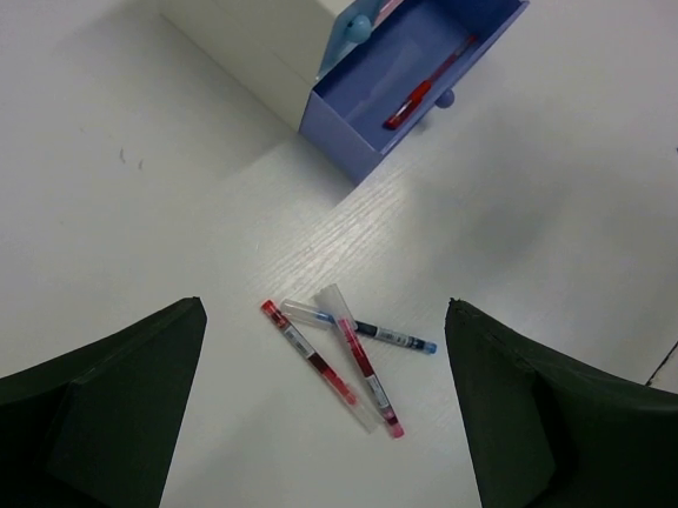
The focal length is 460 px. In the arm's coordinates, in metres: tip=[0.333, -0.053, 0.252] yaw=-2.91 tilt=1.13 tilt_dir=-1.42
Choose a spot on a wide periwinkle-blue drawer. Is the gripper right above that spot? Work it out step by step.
Wide periwinkle-blue drawer: at (456, 6)
Spot straight below the gripper: (281, 350)
Gap right in the image ≈ 0.169 m
Gap up in the image ≈ 0.348 m
Image right, in the arm's axes = (cos(yaw), sin(yaw)) = (cos(-2.91), sin(-2.91)) = (-0.973, -0.230)
Image up, in the arm's axes = (-sin(yaw), cos(yaw)) = (0.230, -0.973)
Move = gap right × image right + gap up × image up = 0.169 × (-0.973, -0.230) + 0.348 × (0.230, -0.973) = (-0.084, -0.377) m
Target = tip + move = (0.333, -0.053) + (-0.084, -0.377) = (0.249, -0.430) m
Length of the move = √((-0.084)² + (-0.377)²) = 0.386 m
Lined up (within 0.02 m)? 0.386 ≥ 0.02, so no
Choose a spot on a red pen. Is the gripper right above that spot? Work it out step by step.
Red pen: at (456, 54)
Spot straight below the gripper: (281, 350)
Gap right in the image ≈ 0.174 m
Gap up in the image ≈ 0.303 m
Image right, in the arm's axes = (cos(yaw), sin(yaw)) = (cos(-2.91), sin(-2.91)) = (-0.973, -0.230)
Image up, in the arm's axes = (-sin(yaw), cos(yaw)) = (0.230, -0.973)
Move = gap right × image right + gap up × image up = 0.174 × (-0.973, -0.230) + 0.303 × (0.230, -0.973) = (-0.100, -0.335) m
Target = tip + move = (0.333, -0.053) + (-0.100, -0.335) = (0.233, -0.388) m
Length of the move = √((-0.100)² + (-0.335)²) = 0.350 m
Lined up (within 0.02 m)? 0.350 ≥ 0.02, so no
